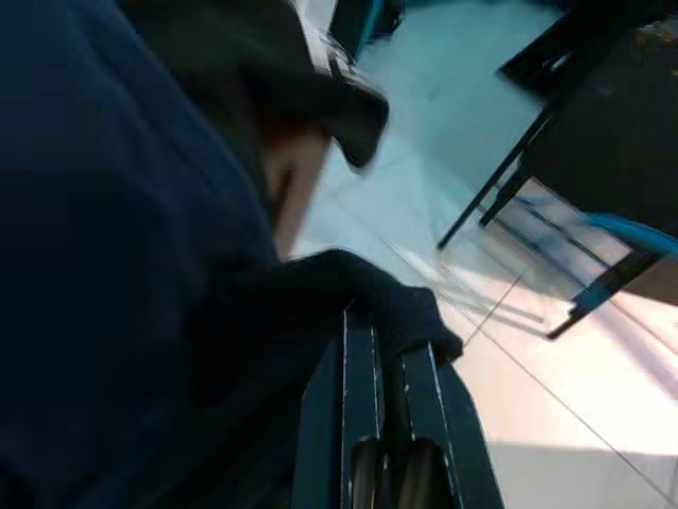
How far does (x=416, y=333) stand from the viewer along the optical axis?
3.33 inches

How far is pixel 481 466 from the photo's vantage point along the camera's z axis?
6.4 centimetres

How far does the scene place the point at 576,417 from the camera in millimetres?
998

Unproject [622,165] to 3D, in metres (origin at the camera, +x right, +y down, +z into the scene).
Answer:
(0.582, -0.179, 0.882)

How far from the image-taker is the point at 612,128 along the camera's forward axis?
0.87 meters

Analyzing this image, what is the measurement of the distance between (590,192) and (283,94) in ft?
2.93

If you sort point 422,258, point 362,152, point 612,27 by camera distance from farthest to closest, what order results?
point 422,258 > point 612,27 > point 362,152

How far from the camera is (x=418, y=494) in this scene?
6.6 cm

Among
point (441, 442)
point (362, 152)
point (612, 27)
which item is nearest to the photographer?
point (441, 442)

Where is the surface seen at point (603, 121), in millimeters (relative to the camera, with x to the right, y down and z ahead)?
(540, -270, 878)

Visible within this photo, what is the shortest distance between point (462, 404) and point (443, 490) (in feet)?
0.05

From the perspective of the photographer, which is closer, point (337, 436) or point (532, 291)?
point (337, 436)

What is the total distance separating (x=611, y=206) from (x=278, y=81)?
919 mm

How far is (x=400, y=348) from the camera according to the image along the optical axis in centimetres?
8.2

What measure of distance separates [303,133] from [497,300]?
3.297 feet

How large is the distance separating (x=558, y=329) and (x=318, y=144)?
40.99 inches

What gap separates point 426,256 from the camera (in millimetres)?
1181

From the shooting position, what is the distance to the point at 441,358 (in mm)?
82

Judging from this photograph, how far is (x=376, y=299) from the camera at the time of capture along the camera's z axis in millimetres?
95

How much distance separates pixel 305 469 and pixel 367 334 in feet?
0.09

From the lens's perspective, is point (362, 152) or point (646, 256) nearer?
point (362, 152)

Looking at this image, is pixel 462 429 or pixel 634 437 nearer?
pixel 462 429

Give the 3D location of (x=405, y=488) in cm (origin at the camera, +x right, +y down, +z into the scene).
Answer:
(1.0, 3.7, 6.7)
